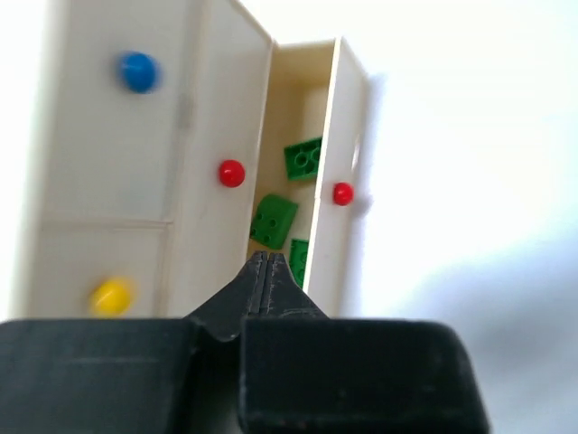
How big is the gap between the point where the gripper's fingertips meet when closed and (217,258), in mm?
105

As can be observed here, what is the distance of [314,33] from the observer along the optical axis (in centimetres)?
34.8

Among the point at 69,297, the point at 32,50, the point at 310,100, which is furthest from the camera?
the point at 310,100

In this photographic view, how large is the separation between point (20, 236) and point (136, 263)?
0.192ft

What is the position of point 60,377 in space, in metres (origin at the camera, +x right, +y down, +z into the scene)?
(-0.019, 0.014, 0.030)

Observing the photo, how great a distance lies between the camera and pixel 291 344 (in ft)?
0.105

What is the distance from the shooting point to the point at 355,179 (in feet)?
1.057

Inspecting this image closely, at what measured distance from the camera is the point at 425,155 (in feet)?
0.966

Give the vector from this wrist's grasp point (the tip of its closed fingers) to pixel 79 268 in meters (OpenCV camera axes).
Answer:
(-0.088, 0.006, 0.013)

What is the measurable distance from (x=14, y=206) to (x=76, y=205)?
0.022 metres

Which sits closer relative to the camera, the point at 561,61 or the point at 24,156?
the point at 24,156

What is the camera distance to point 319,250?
0.866ft

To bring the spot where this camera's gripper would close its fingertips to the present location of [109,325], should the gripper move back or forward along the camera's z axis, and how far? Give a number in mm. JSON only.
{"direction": "back", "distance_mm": 116}

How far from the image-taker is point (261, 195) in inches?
14.28

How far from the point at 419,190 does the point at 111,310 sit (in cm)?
24.4

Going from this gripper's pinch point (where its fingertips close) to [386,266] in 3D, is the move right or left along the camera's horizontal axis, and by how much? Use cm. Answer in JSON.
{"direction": "right", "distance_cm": 9.5}

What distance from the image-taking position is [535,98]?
260 millimetres

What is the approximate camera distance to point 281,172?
0.354m

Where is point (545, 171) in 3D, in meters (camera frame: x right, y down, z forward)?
(0.192, -0.036, 0.255)

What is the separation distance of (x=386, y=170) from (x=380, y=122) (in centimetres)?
4.4

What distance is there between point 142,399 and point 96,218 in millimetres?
157

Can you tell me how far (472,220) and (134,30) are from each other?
0.261m

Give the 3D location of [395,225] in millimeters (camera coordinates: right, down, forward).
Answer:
(97, 4, 304)

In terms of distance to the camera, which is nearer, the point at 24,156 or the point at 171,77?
the point at 24,156

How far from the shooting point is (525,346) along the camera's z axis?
0.256 meters

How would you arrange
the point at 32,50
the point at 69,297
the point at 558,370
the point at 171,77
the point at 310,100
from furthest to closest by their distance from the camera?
1. the point at 310,100
2. the point at 558,370
3. the point at 171,77
4. the point at 69,297
5. the point at 32,50

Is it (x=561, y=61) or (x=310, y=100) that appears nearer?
(x=561, y=61)
